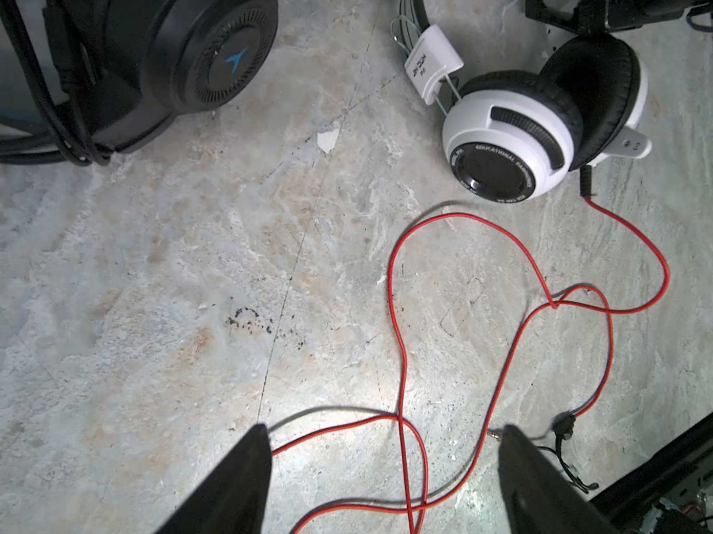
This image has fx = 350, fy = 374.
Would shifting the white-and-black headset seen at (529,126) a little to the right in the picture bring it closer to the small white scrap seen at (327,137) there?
no
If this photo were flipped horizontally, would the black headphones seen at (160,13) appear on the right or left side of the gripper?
right
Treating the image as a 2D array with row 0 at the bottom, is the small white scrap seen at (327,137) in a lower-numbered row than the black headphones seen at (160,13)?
yes
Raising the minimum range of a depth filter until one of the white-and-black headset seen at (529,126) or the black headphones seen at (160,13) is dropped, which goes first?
the black headphones
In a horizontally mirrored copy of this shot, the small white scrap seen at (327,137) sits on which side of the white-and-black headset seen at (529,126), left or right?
right
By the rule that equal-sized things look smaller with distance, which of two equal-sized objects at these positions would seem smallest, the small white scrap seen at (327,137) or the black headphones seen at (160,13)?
the small white scrap
